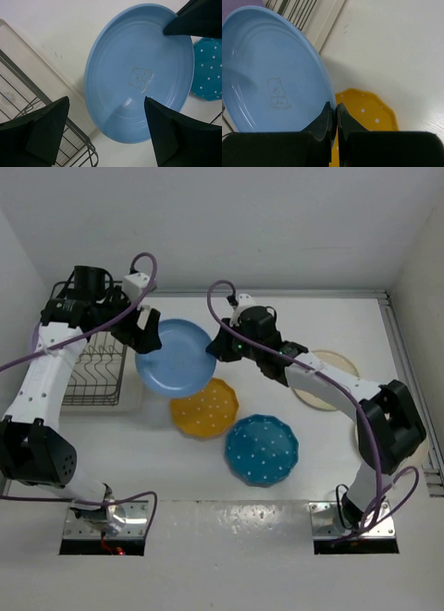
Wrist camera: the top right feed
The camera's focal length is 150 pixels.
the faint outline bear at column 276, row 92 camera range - 0.19 meters
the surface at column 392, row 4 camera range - 0.34 meters
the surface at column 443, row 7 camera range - 0.28 meters
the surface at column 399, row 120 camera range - 0.29 meters
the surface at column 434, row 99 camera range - 0.26 meters
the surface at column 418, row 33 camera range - 0.30 meters
